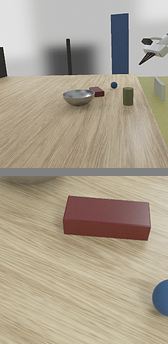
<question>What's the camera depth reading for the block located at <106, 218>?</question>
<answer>approx. 335 mm</answer>
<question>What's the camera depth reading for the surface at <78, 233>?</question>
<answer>approx. 350 mm</answer>
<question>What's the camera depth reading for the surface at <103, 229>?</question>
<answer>approx. 339 mm</answer>
